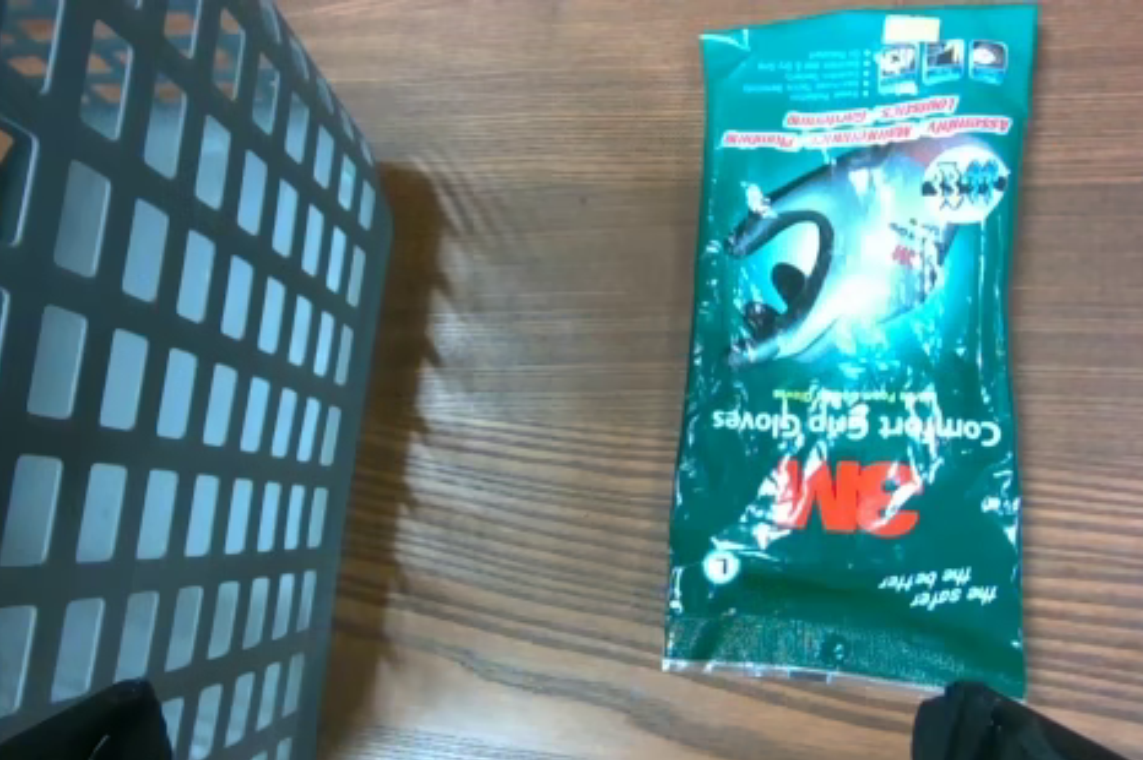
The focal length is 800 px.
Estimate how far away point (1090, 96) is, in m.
0.341
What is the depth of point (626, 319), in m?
0.381
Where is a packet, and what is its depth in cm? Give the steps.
Position in the image: (849, 479)
Opposite edges: (692, 346), (1006, 351)
Span in pixels = √((1006 − 692)² + (351 − 346)²) = 314 px
True span ≈ 12.8 cm
Depth = focal length × true span / span in pixels = 800 × 12.8 / 314 = 32.6 cm
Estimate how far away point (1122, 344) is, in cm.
32.6
